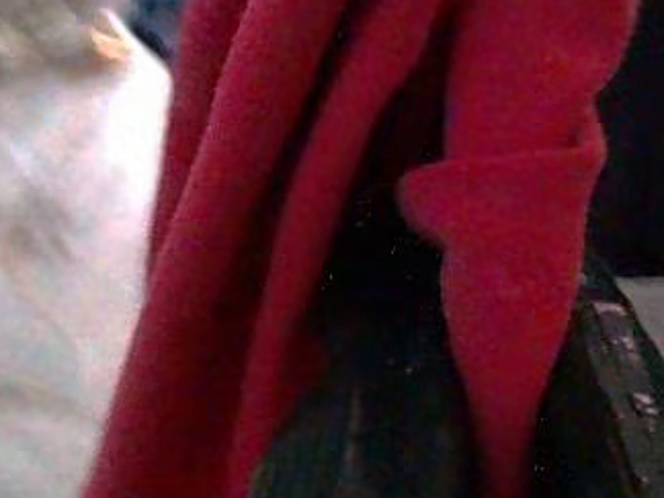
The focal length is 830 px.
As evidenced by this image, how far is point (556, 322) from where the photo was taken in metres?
0.061

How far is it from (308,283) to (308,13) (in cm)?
2.4

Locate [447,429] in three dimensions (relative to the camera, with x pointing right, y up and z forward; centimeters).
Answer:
(0.8, -1.2, 5.7)

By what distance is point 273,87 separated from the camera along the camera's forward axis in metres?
0.071

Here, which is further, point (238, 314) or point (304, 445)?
point (238, 314)

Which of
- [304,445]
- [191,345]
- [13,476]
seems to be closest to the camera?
[304,445]

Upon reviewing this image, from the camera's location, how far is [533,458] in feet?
0.198

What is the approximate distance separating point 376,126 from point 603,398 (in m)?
0.030

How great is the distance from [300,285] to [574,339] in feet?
0.083

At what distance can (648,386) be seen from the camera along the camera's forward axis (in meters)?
0.059

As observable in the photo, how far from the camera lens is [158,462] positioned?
8.4 cm

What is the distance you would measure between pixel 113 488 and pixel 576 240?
51mm

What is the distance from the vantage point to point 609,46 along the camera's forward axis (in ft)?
0.214

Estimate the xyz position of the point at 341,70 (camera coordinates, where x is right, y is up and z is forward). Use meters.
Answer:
(0.001, 0.015, 0.070)

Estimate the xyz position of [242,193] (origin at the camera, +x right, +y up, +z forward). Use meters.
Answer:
(-0.008, 0.005, 0.075)

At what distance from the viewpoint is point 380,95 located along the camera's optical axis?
69 mm

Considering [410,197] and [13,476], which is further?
[13,476]

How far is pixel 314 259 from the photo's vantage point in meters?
0.075

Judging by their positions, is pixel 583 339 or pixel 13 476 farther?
pixel 13 476

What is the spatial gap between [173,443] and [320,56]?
0.132 ft

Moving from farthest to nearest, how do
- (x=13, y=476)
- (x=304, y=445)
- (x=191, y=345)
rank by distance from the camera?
(x=13, y=476) → (x=191, y=345) → (x=304, y=445)

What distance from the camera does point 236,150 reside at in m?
0.074

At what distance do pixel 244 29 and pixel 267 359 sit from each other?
0.030 meters
